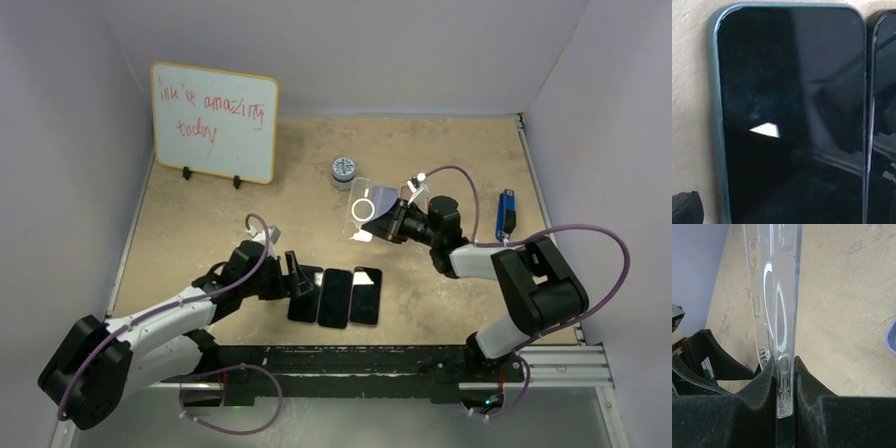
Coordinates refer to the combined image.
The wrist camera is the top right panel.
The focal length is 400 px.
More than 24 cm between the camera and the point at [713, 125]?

No

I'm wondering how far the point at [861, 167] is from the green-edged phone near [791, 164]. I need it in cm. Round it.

Estimated: 4 cm.

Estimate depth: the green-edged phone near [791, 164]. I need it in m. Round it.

0.16 m.

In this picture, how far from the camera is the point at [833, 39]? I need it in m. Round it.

0.16 m from the camera.

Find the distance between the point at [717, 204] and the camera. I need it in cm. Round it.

That's 16 cm.

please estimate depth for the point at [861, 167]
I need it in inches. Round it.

That's 7 in.

